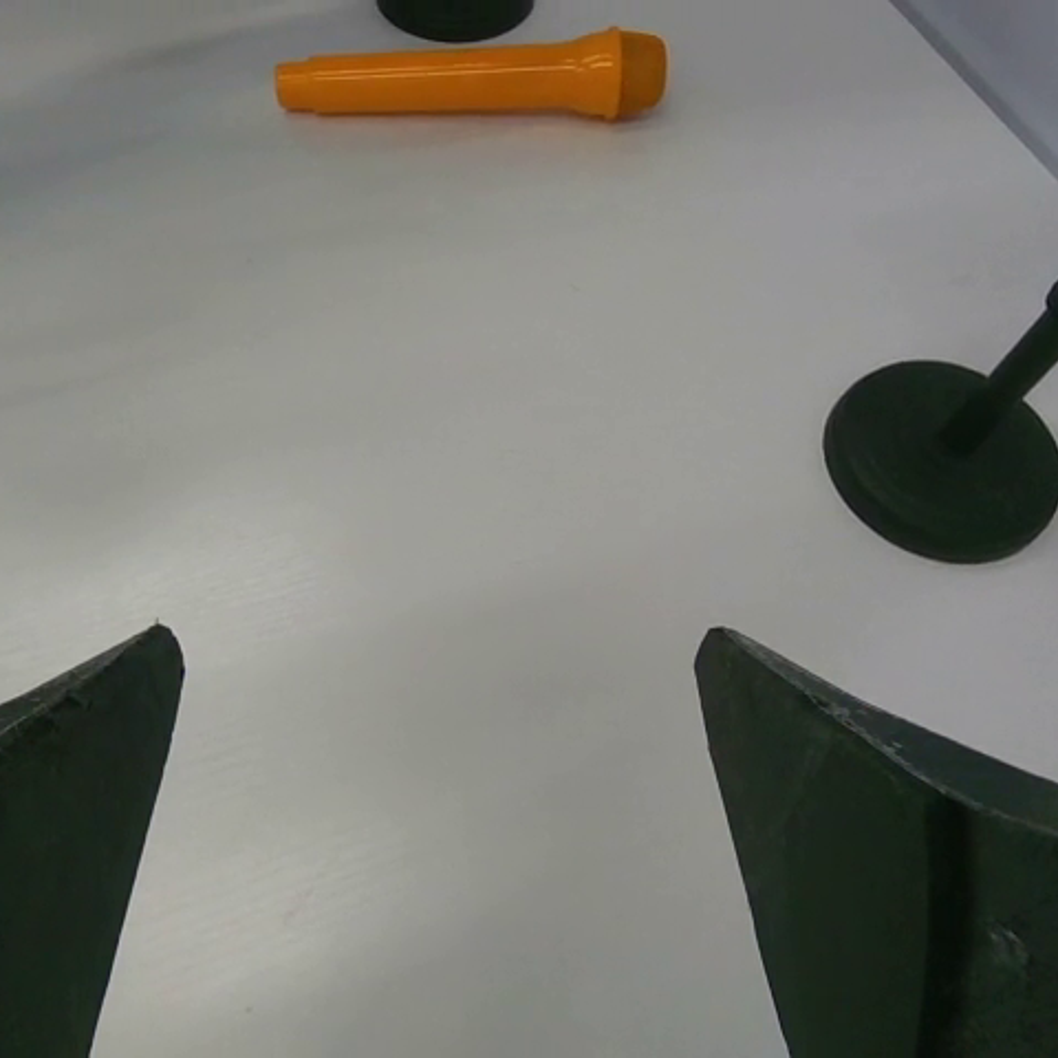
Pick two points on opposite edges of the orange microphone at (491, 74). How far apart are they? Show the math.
Actual size ≈ 23.2 cm
Edges: (276, 74), (664, 74)
Apparent size = 664 - 276 = 388 px
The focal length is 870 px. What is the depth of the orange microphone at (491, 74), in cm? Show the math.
Depth = focal length * actual size / apparent size = 870 * 23.2 / 388 = 52.0 cm
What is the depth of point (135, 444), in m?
0.415
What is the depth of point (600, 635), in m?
0.373
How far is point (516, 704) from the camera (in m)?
0.359
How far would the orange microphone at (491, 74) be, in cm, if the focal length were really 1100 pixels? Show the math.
Depth = focal length * actual size / apparent size = 1100 * 23.2 / 388 = 65.8 cm
